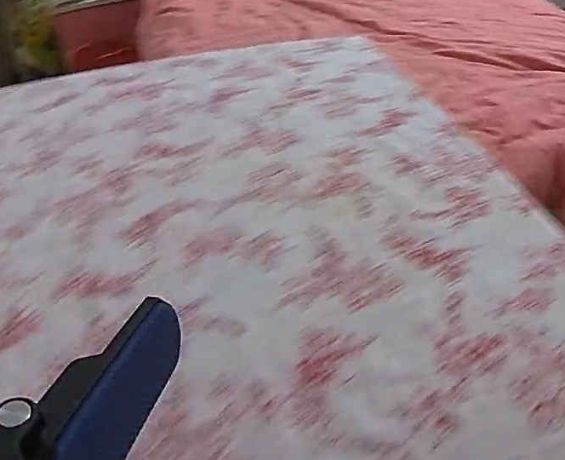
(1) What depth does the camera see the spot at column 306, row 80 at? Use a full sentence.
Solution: Measured from the camera, the spot at column 306, row 80 is 52.9 cm away.
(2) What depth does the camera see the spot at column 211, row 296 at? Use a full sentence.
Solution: Measured from the camera, the spot at column 211, row 296 is 30.5 cm away.
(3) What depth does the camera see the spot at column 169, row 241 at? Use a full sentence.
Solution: Measured from the camera, the spot at column 169, row 241 is 34.5 cm away.
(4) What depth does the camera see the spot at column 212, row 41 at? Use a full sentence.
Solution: Measured from the camera, the spot at column 212, row 41 is 138.3 cm away.
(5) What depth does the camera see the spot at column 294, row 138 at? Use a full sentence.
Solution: Measured from the camera, the spot at column 294, row 138 is 43.9 cm away.
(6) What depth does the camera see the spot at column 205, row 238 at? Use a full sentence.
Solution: Measured from the camera, the spot at column 205, row 238 is 34.7 cm away.
